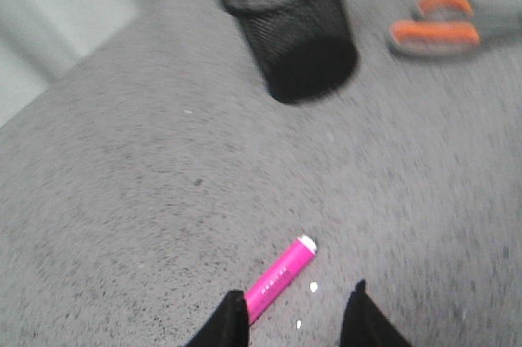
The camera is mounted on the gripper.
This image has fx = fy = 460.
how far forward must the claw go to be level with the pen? Something like 149 mm.
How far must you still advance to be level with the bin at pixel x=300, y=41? It's 234 mm.
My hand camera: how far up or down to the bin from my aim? It's 60 mm up.
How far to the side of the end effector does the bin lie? Roughly 7 mm to the right for the bin.
